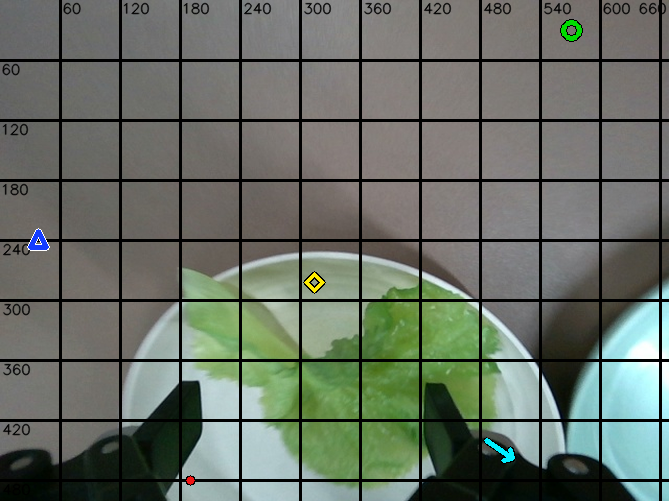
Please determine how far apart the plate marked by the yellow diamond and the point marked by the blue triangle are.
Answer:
0.162 m
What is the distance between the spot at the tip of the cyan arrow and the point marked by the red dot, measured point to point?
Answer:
0.192 m
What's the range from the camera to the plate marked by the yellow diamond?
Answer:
0.196 m
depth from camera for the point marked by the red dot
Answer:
0.226 m
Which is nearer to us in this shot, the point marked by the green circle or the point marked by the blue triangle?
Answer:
the point marked by the green circle
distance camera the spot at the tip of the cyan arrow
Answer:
0.103 m
